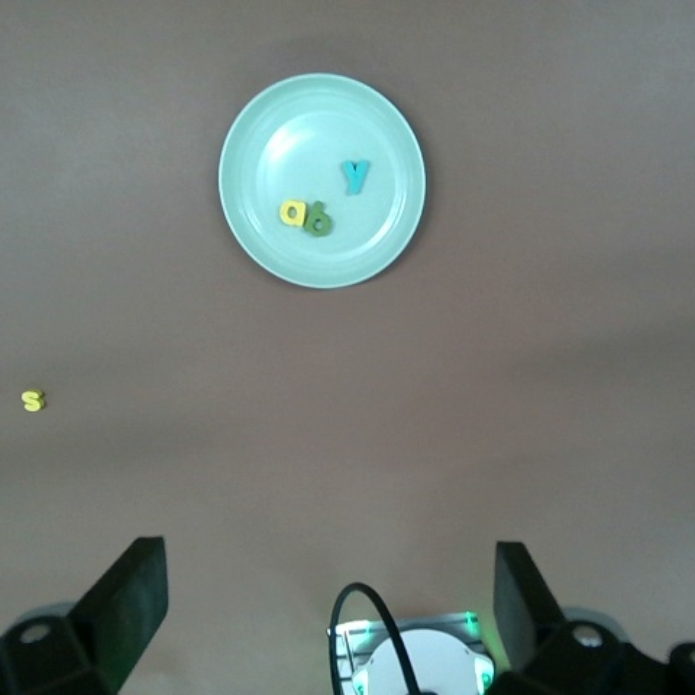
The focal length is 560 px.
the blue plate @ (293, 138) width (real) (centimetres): 19.7
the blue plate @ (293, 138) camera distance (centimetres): 54.0
